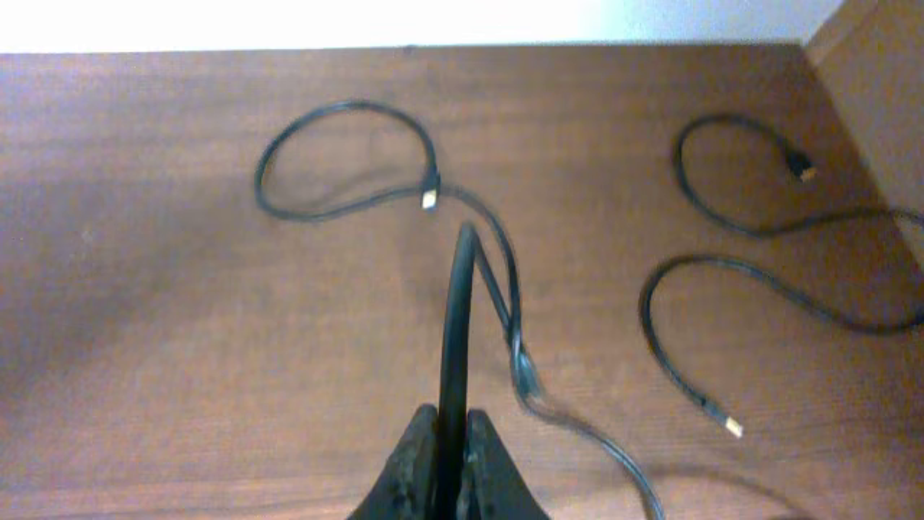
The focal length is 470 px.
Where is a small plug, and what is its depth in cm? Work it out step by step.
Position in the image: (800, 165)
Edge pixels: (786, 151), (812, 177)
Span in the image = √((812 - 786)² + (177 - 151)²) = 37 px
Physical span ≈ 3.3 cm
Depth = focal length × physical span / span in the image = 470 × 3.3 / 37 = 41.9 cm
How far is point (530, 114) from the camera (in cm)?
44.5
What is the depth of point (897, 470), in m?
0.340
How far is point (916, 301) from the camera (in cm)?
39.8
